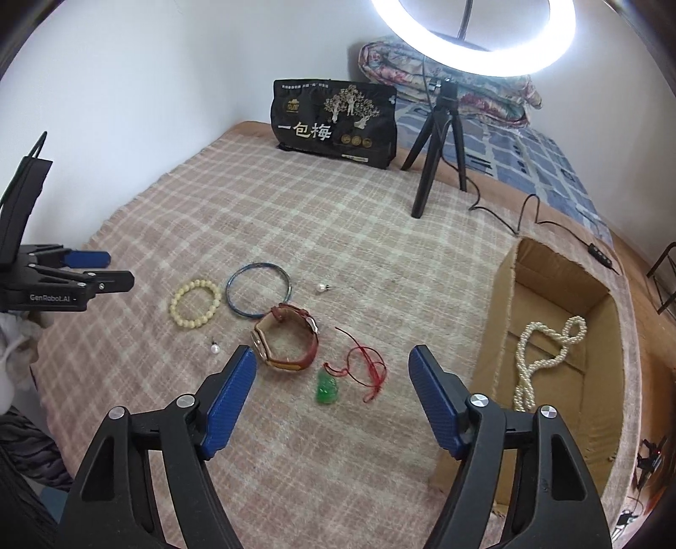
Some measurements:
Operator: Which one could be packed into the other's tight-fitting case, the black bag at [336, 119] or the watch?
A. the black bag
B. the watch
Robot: B
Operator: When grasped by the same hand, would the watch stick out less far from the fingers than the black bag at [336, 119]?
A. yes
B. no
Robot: A
